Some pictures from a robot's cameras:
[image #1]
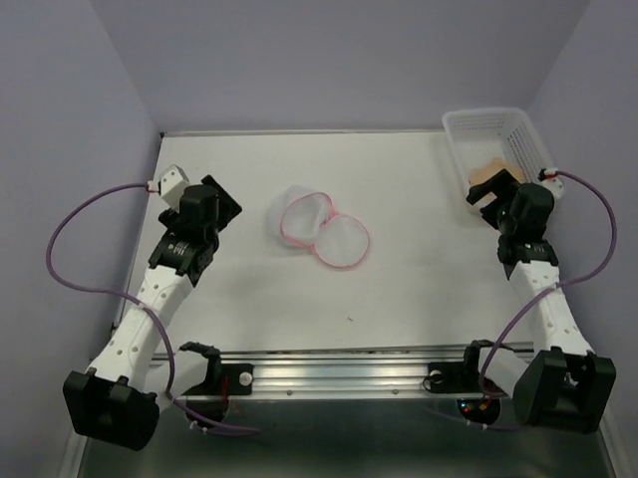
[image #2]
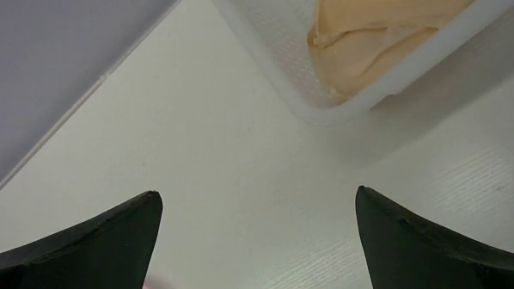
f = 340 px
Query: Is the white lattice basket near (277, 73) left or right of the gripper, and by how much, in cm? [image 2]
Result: Right: 1.2 centimeters.
